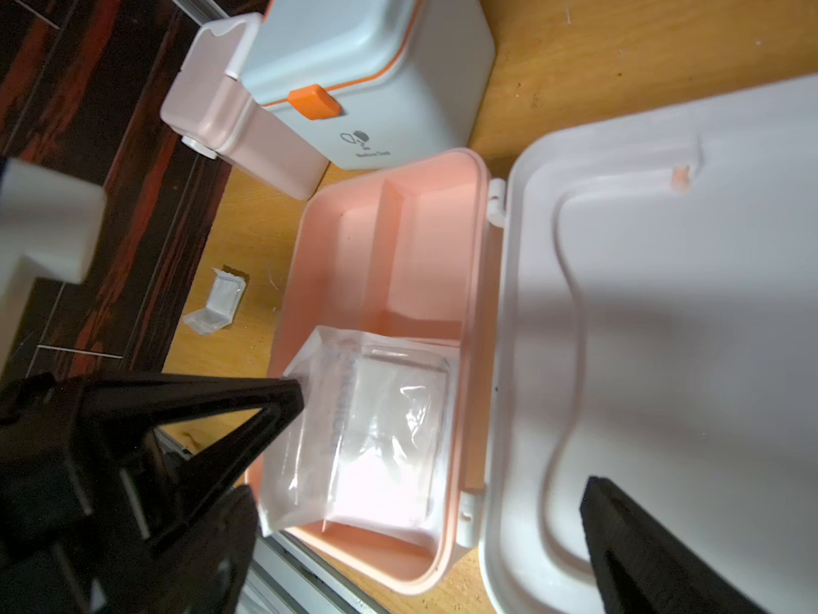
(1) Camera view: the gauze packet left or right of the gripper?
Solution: left
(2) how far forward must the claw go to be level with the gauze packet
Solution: around 0.067 m
